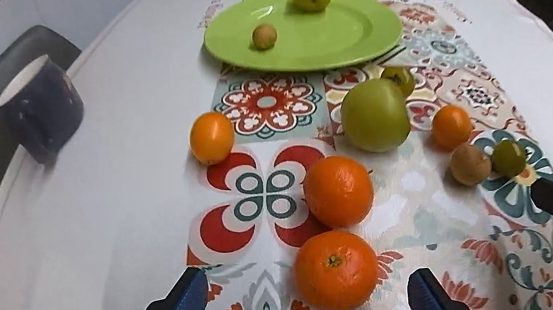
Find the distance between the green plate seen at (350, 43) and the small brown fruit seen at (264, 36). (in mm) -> 89 mm
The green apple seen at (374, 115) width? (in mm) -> 44 mm
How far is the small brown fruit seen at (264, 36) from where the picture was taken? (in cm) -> 26.3 cm
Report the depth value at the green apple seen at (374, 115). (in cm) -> 17.3 cm
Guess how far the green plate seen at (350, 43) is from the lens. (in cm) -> 27.9 cm
